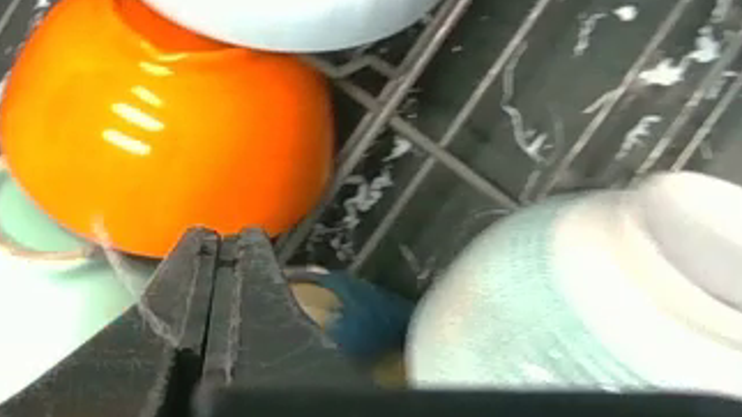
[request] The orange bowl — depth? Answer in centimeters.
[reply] 30.0 cm.
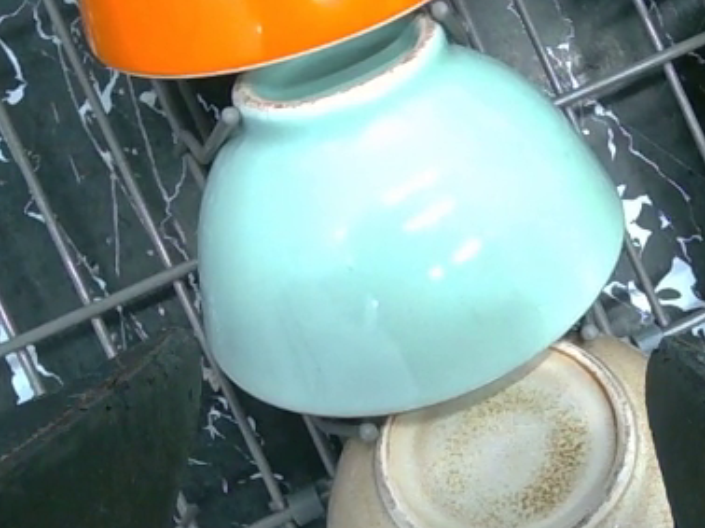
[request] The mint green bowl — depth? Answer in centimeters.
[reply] 18.0 cm.
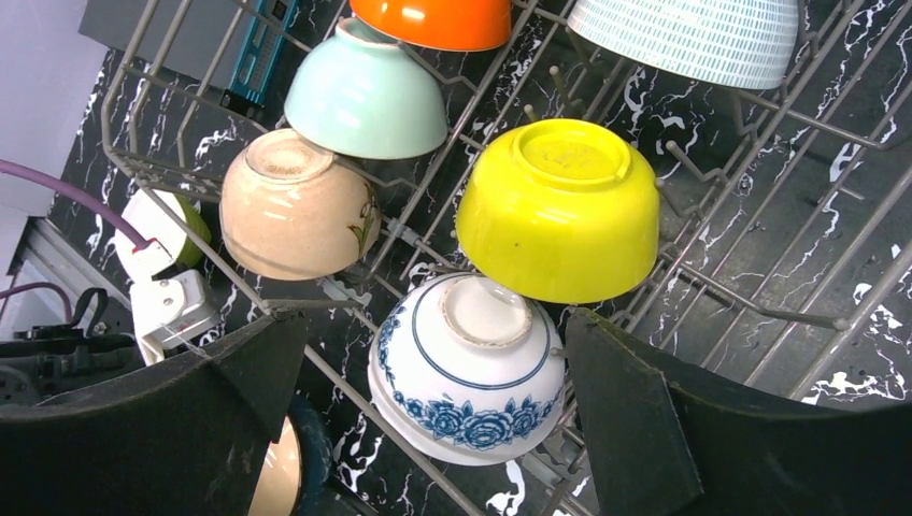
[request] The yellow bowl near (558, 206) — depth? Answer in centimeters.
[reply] 21.2 cm.
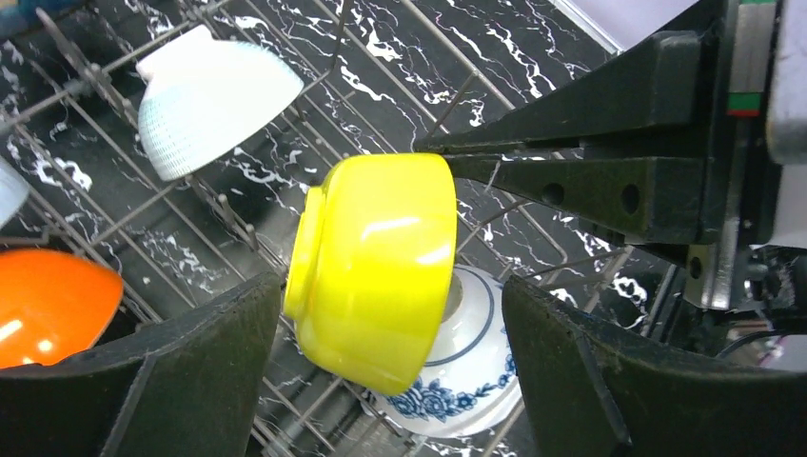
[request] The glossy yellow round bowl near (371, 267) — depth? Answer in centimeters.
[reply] 14.3 cm.
